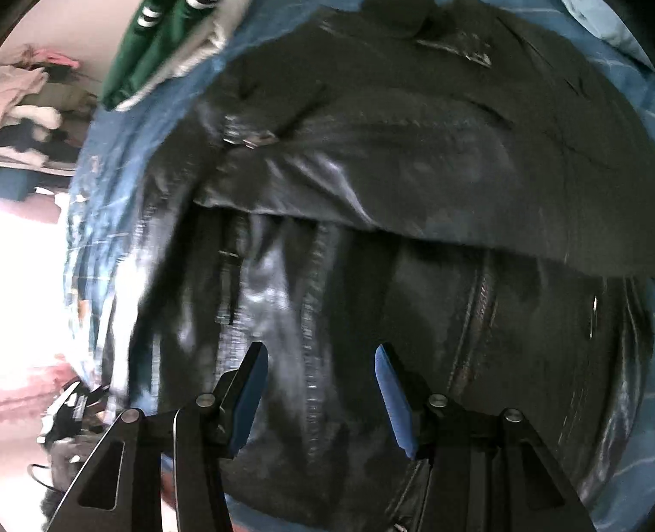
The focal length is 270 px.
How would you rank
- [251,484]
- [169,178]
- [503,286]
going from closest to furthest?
[503,286] < [251,484] < [169,178]

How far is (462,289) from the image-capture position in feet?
0.452

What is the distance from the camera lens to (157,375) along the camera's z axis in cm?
24.2

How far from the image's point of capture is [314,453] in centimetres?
16.1

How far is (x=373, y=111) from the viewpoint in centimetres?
16.5

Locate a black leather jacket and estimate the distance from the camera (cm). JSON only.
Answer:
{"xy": [409, 161], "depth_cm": 15.4}

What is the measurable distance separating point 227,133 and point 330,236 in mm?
159

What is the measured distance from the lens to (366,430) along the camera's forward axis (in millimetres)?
150

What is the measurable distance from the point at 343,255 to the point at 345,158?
0.219 feet

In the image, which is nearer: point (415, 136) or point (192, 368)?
point (415, 136)

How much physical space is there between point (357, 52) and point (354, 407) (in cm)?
28.0

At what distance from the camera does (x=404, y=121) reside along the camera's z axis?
157 mm

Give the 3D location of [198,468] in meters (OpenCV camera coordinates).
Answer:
(-0.032, 0.049, 0.045)

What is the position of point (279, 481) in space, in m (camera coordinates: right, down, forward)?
(-0.041, 0.184, 0.168)

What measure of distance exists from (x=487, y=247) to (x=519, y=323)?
0.161ft

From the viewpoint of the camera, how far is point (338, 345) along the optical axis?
6.39 inches

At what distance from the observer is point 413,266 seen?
5.93 inches
